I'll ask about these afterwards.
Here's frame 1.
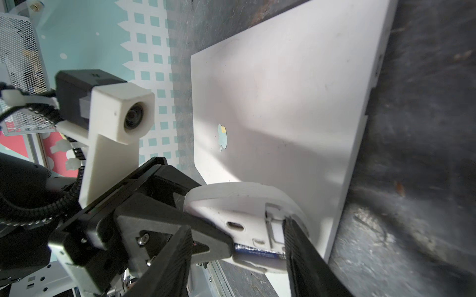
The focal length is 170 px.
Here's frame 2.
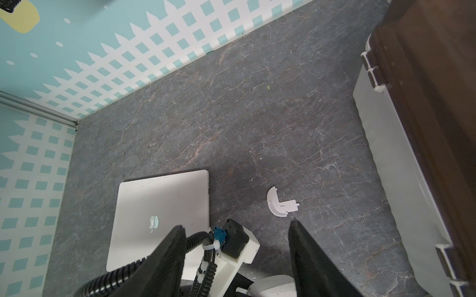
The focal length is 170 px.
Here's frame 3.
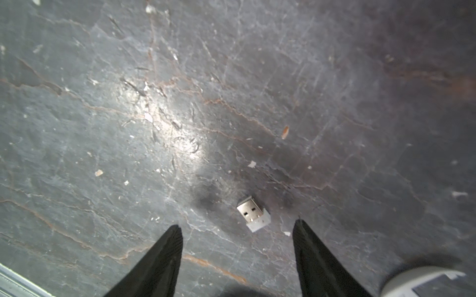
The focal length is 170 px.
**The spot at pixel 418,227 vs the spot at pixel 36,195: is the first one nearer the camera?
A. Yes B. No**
A

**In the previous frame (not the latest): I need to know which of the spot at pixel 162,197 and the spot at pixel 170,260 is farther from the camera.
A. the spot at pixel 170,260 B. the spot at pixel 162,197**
B

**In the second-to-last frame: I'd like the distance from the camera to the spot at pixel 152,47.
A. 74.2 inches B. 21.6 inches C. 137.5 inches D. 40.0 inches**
B

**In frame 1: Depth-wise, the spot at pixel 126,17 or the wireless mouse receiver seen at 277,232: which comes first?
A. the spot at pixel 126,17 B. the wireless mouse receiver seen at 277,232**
B

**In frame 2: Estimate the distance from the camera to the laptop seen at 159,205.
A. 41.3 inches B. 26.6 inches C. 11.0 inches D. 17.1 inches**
D

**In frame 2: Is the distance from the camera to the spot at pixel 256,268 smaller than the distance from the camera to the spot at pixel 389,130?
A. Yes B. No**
B

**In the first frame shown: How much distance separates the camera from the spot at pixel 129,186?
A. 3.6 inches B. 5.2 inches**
B

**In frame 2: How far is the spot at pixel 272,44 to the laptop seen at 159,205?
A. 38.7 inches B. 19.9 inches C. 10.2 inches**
B

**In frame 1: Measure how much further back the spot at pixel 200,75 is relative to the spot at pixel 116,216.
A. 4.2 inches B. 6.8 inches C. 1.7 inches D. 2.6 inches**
B

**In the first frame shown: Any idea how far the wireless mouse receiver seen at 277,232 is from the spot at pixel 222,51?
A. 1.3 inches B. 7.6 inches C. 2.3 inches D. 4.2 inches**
B

